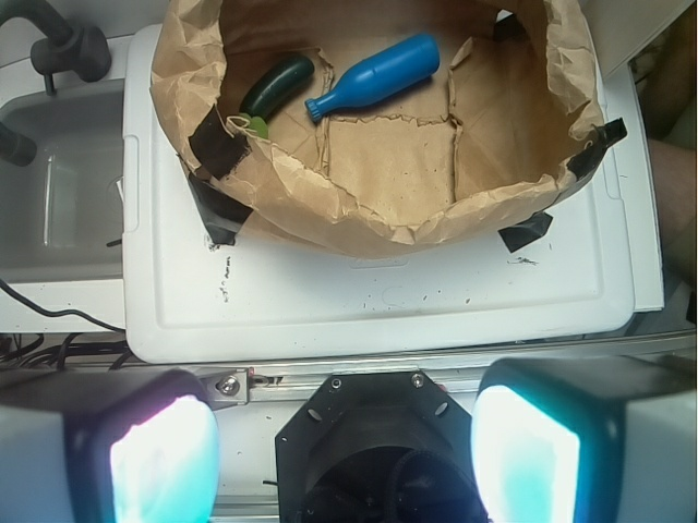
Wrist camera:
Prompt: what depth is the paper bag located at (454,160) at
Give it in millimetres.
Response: Around 285 mm.

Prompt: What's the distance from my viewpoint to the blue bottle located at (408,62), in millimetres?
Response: Around 266 mm.

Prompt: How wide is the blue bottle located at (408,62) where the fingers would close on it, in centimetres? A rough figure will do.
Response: Around 3 cm.

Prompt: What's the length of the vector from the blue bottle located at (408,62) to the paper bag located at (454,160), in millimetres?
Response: Around 83 mm.

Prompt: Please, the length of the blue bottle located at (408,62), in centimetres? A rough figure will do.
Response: Around 11 cm.

